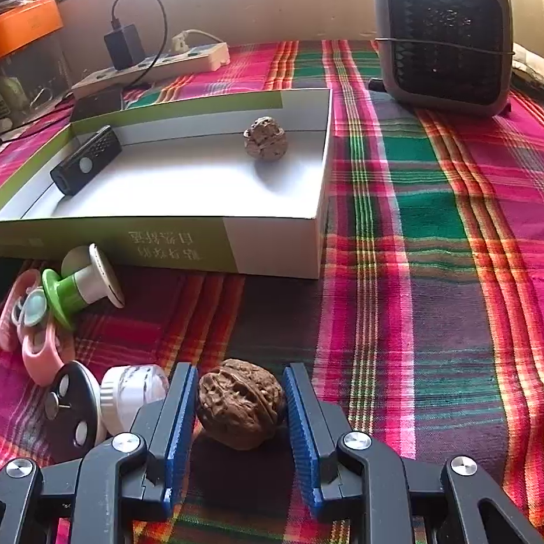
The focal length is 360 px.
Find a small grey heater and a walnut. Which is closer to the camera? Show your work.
Small grey heater: at (441, 19), depth: about 18.4 cm
Walnut: at (240, 406), depth: about 10.6 cm
Compare the depths: 10.6 < 18.4
Closer: walnut
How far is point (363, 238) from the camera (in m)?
0.171
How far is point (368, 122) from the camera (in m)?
0.250
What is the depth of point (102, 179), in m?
0.264
